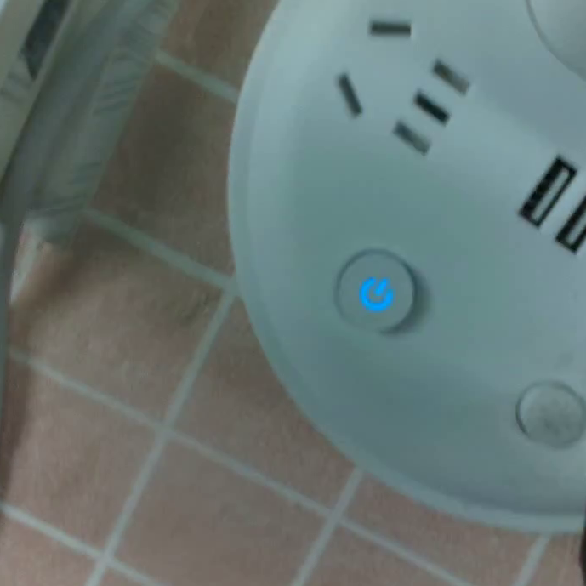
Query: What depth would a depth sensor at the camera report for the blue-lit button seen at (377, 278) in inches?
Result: 5.9 inches.
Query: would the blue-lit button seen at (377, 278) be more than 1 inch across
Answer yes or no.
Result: No.
